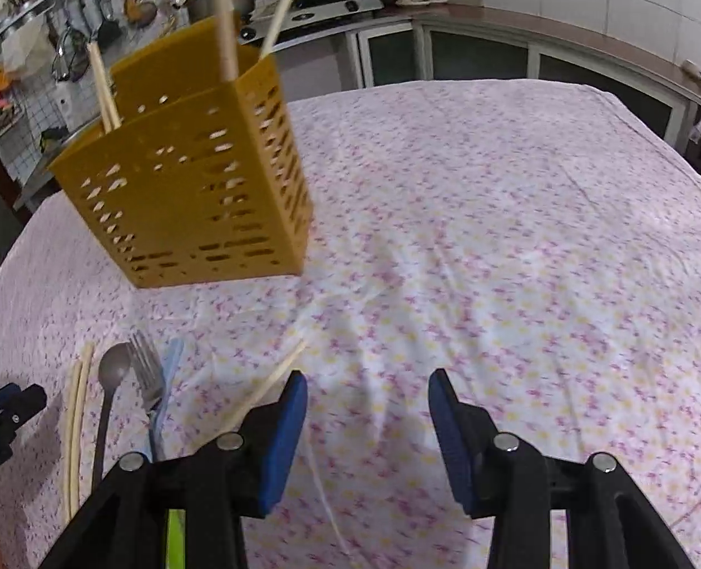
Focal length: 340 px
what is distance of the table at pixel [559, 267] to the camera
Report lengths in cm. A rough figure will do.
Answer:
about 19 cm
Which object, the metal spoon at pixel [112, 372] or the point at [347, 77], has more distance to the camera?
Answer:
the point at [347, 77]
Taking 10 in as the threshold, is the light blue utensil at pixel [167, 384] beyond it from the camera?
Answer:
no
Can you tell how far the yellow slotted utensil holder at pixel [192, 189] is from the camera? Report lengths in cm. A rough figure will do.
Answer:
about 17 cm
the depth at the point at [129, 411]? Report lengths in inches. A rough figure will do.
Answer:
about 7 in
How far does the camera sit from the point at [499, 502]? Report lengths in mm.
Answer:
about 60 mm
